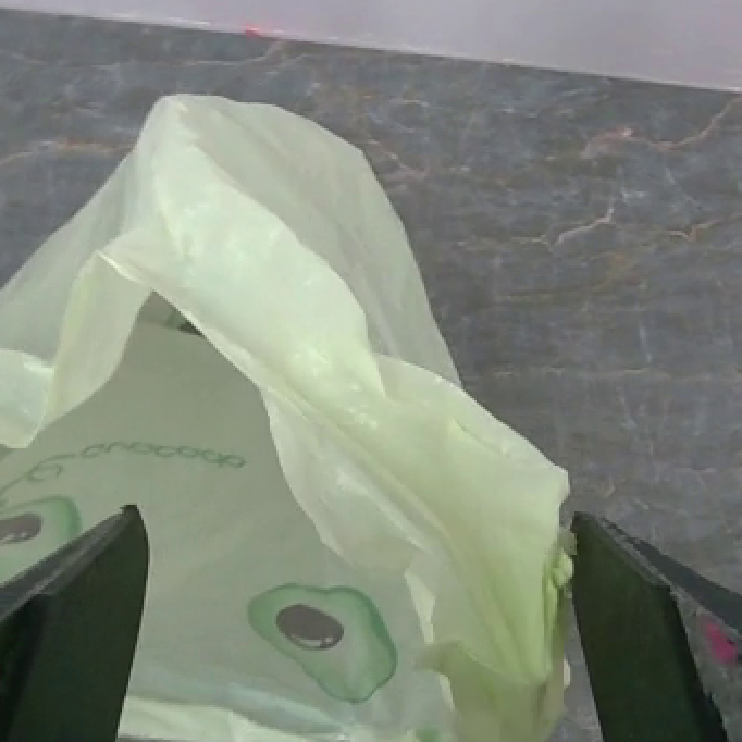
**Question:** With the gripper at the image centre, which of its sides is more likely to bump the green fruit near 3,558, left or right?
**Answer:** left

**Question:** If this photo were rotated 180 degrees, would the bag near 253,220 end up left of centre?
**Answer:** no

